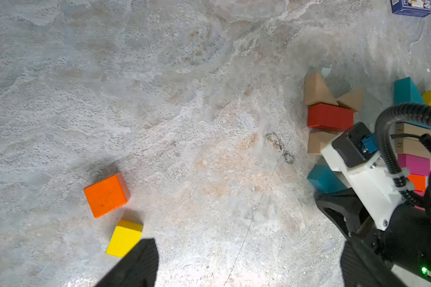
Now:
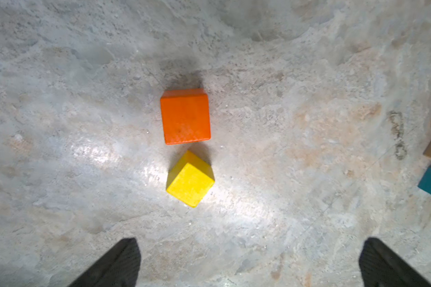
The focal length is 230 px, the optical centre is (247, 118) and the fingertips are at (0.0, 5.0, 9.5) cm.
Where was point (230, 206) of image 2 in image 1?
[170, 251]
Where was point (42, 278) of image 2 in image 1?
out of view
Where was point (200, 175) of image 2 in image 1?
[129, 231]
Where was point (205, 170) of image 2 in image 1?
[133, 227]
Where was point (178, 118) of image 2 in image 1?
[99, 197]
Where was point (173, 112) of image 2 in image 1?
[94, 194]
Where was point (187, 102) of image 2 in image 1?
[103, 183]
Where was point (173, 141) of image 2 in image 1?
[100, 214]
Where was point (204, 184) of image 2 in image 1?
[134, 236]
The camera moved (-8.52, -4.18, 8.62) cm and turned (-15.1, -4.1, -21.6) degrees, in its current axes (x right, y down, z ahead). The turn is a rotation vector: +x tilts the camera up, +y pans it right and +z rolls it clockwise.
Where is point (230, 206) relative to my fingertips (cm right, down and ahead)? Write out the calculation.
In image 1: (170, 251)
Lens distortion: small
Without the rotation = (170, 251) rotated by (15.1, 4.1, 21.6) degrees = (166, 149)
Shift in x = 166 − 230 = -64 px
Pixels from centre = 166 − 247 = -81 px
Depth = (focal length × move right − pixels from centre × move ahead) / shift = (230 × (-8.52) − (-81) × 8.62) / (-64) = (-1959.6 − (-698.22)) / (-64) = -1261.38 / (-64) = 19.7 cm
Right of the camera ≈ -1.4 cm
Down from the camera ≈ 7.1 cm
Offset = (right, down, depth) − fingertips = (-1.4, 7.1, 19.7) − (0.0, 5.0, 9.5) = (-1.4, 2.1, 10.2) cm
Between the fingers? no
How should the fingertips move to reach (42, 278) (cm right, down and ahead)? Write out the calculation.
In image 1: out of view, so can't triangulate
Estimated depth ≈ 17.5 cm
Right of the camera ≈ -15.7 cm
Down from the camera ≈ 11.4 cm
Offset = (right, down, depth) − fingertips = (-15.7, 11.4, 17.5) − (0.0, 5.0, 9.5) = (-15.7, 6.4, 8.0) cm
Between the fingers? no
